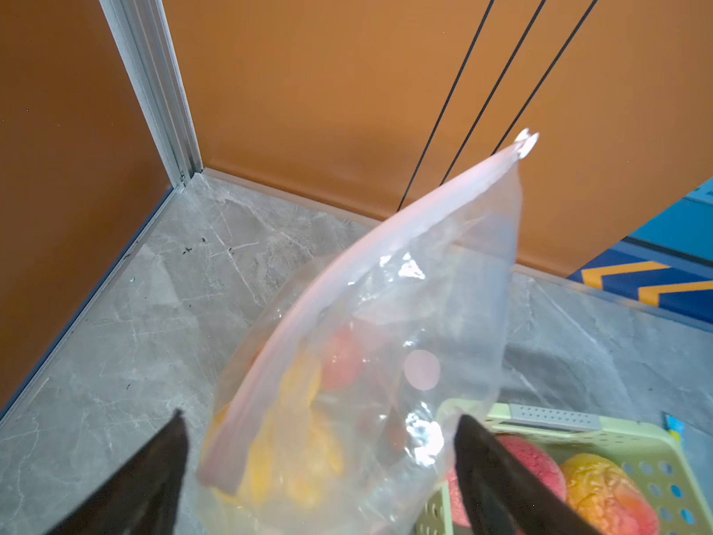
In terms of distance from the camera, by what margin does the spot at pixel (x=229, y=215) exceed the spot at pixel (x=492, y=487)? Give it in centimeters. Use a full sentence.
Along the viewing axis, the spot at pixel (x=229, y=215) lies beyond the spot at pixel (x=492, y=487) by 32.0cm.
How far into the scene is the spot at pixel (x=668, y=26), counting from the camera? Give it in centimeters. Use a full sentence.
In this image, the depth of the spot at pixel (x=668, y=26) is roughly 25.8cm.
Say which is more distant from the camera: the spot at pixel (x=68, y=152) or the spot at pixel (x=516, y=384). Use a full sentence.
Comparing the spot at pixel (x=516, y=384) and the spot at pixel (x=68, y=152), the more distant object is the spot at pixel (x=516, y=384).
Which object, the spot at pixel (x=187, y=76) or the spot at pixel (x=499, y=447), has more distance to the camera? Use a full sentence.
From the camera's viewpoint, the farther of the spot at pixel (x=187, y=76) and the spot at pixel (x=499, y=447) is the spot at pixel (x=187, y=76).
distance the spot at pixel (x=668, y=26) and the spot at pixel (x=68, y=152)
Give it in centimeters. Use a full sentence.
Going straight from the spot at pixel (x=668, y=26) to the spot at pixel (x=68, y=152) covers 53.3cm.
